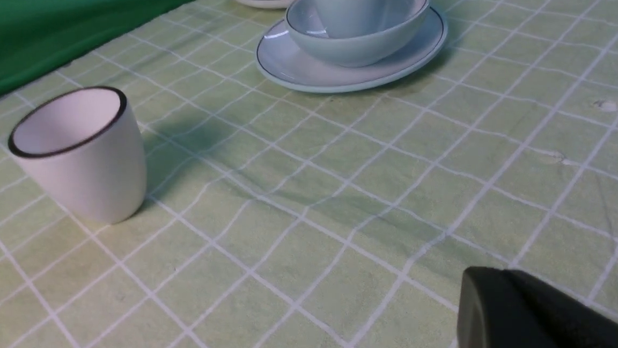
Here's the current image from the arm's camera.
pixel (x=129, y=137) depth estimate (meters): 0.319
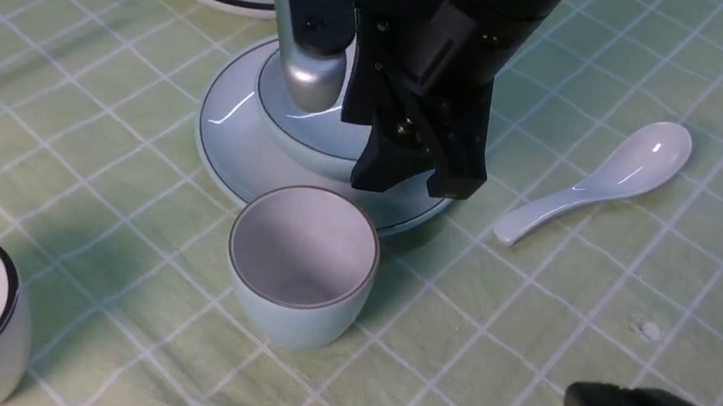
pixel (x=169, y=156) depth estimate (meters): 0.474
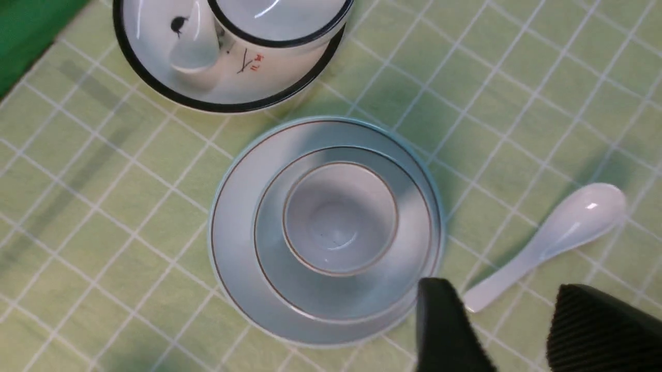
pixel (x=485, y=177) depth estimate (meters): 0.372
